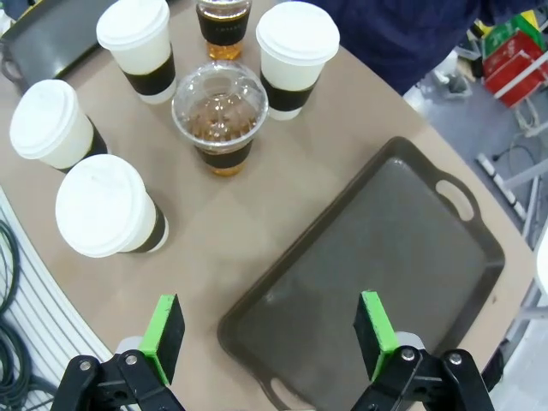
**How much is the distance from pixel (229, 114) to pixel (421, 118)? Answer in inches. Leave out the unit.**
14.5

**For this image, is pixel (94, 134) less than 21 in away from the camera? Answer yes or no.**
yes

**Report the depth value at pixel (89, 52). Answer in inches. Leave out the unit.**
16.8

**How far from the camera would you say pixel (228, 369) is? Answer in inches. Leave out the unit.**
14.4

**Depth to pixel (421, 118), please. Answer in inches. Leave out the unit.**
18.7

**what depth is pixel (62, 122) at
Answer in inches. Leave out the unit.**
7.2

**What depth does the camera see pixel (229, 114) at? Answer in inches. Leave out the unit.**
10.3

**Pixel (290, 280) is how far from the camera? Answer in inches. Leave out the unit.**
15.6

